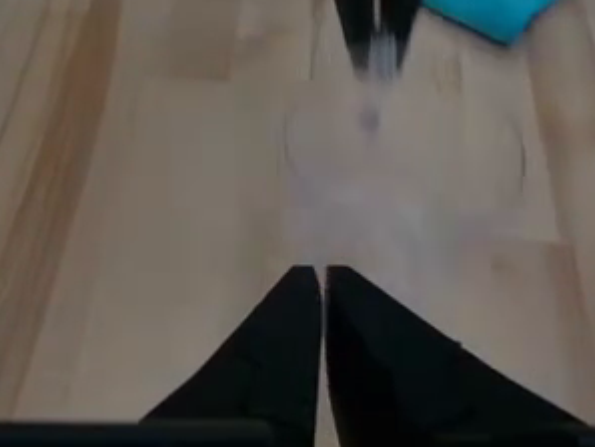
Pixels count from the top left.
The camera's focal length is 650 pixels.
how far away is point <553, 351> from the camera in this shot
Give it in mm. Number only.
303

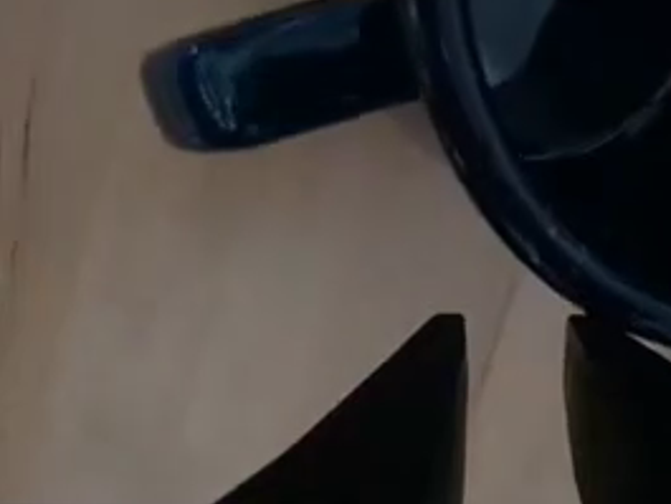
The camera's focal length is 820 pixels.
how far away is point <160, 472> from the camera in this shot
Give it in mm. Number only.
187

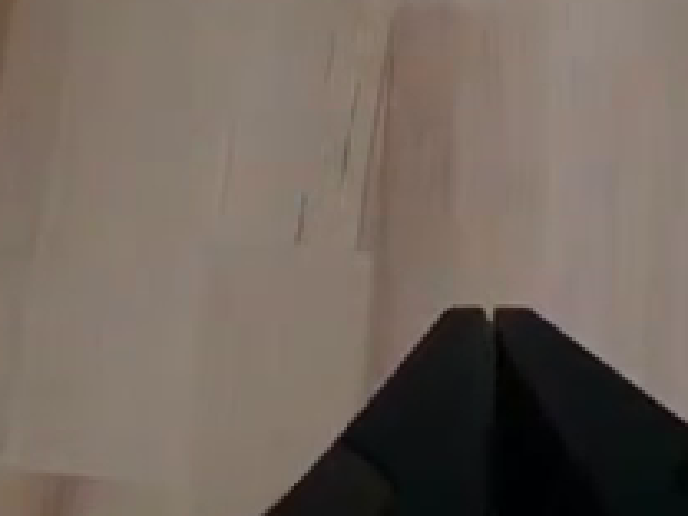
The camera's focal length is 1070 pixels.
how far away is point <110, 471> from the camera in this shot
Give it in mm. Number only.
286

